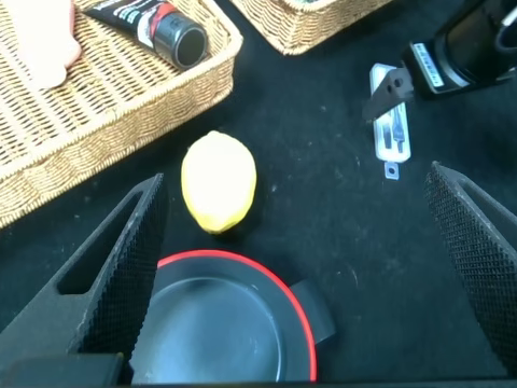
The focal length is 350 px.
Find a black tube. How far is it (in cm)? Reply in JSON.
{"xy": [151, 24], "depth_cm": 33.1}
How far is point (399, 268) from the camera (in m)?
0.34
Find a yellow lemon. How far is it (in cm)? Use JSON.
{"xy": [219, 181], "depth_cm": 28.1}
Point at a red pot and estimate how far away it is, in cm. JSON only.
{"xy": [215, 323], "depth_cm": 28.7}
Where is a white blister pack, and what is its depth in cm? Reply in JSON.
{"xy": [391, 135], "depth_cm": 39.1}
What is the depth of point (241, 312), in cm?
29.4
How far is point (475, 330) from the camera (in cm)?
32.8
